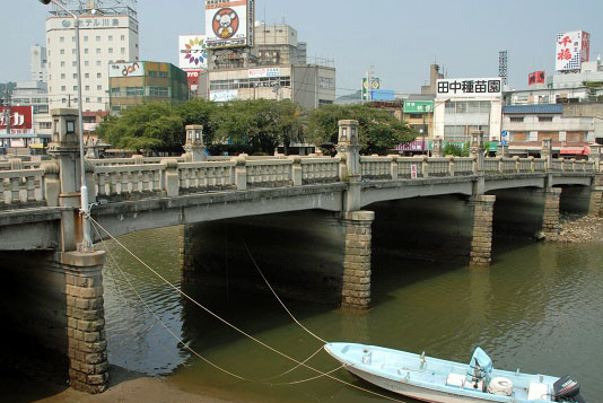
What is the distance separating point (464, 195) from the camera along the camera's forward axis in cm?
3086

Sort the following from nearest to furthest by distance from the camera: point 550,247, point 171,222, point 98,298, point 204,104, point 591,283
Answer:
point 98,298, point 171,222, point 591,283, point 550,247, point 204,104

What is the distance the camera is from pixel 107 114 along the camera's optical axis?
79262 millimetres

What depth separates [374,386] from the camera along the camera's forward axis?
1520 cm

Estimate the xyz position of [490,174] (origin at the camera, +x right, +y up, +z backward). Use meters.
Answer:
(10.38, 1.48, -32.51)

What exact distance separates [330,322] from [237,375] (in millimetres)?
5332

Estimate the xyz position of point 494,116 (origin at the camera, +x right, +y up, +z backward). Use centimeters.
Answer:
(2369, 1041, -7307)

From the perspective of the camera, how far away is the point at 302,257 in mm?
22968

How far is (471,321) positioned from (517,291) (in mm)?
5726

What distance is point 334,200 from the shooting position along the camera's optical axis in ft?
70.9

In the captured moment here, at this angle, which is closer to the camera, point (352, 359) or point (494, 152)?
point (352, 359)

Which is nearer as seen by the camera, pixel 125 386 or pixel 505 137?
pixel 125 386

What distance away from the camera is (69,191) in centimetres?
1352

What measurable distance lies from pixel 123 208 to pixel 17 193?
2.49 meters

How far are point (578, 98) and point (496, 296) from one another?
57.8 metres

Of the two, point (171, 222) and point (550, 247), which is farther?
point (550, 247)

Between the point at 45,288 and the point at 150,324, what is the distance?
22.5 feet

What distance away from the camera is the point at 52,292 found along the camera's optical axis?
557 inches

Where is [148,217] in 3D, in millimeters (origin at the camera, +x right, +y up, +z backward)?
(-3983, -414, -15487)

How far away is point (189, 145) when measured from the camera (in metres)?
21.9

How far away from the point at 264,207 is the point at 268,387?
5.84 meters

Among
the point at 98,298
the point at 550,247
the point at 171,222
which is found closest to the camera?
the point at 98,298

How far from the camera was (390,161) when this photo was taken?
973 inches
